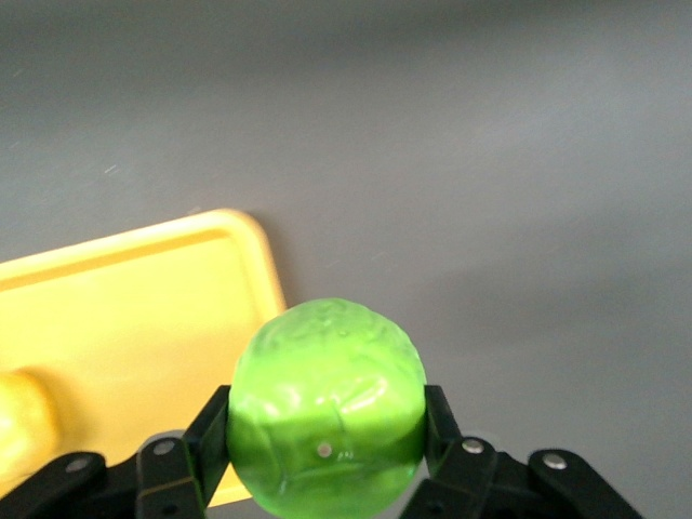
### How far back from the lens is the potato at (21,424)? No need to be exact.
Roughly 35 cm.

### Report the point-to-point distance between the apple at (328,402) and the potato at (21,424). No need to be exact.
Roughly 37 cm.

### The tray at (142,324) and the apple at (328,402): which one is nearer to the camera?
The apple.

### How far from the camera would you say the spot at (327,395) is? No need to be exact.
Roughly 12 cm.

